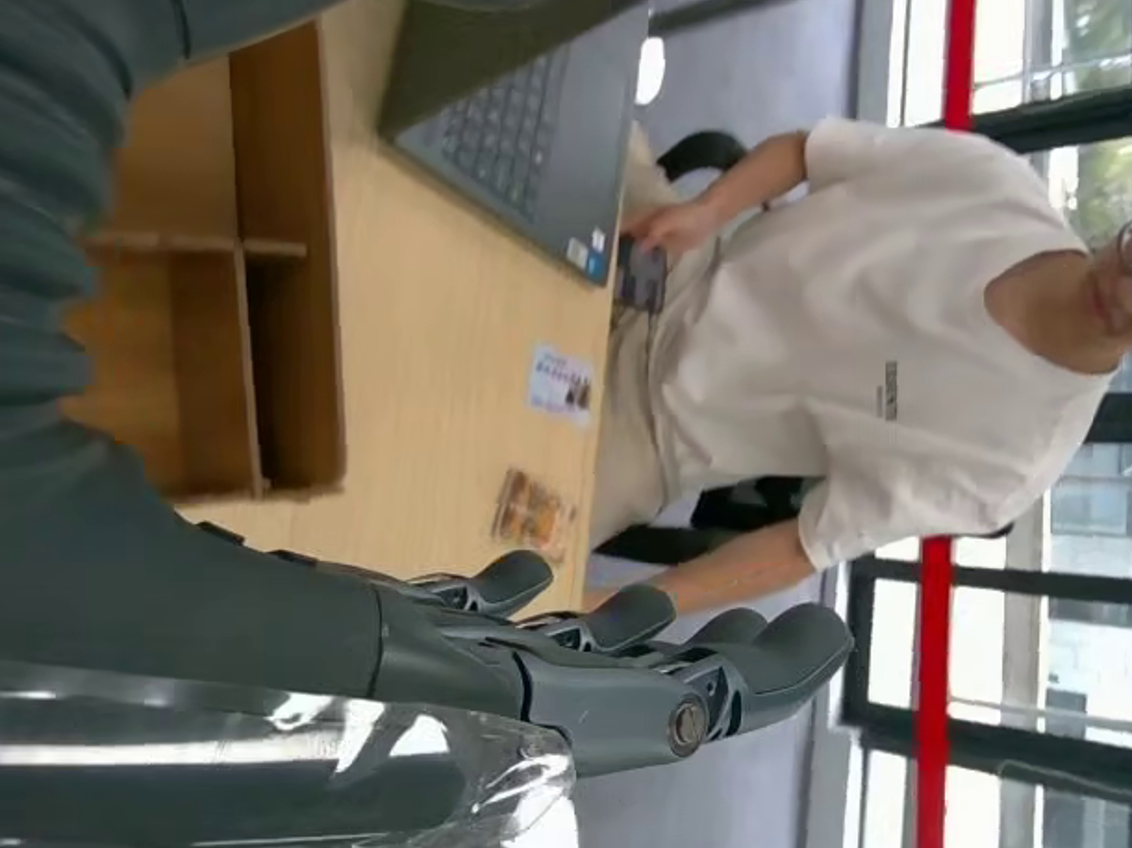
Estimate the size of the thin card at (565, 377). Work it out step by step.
Physical size ≈ 5.1 cm
Opposite edges: (552, 413), (574, 357)
Apparent size = √((574 - 552)² + (413 - 357)²) = 60 px
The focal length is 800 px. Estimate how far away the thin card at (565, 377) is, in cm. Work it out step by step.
Depth = focal length × physical size / apparent size = 800 × 5.1 / 60 = 68.0 cm
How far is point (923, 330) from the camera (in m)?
0.895
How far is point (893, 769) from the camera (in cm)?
346.0
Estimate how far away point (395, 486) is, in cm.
51.6
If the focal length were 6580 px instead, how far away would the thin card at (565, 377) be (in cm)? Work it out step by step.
Depth = focal length × physical size / apparent size = 6580 × 5.1 / 60 = 559.3 cm
